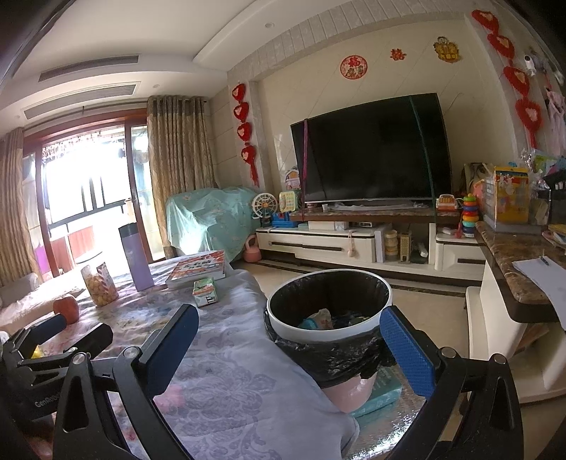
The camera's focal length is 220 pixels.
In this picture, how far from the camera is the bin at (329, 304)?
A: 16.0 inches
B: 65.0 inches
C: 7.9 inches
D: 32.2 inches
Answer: A
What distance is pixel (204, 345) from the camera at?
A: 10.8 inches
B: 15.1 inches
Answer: A
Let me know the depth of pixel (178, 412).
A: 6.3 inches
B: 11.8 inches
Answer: A
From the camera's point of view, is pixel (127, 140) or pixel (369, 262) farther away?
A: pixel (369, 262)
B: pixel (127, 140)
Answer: B
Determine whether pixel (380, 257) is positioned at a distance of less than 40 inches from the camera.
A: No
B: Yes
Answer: A
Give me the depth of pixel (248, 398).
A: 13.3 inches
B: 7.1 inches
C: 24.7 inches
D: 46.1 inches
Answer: B
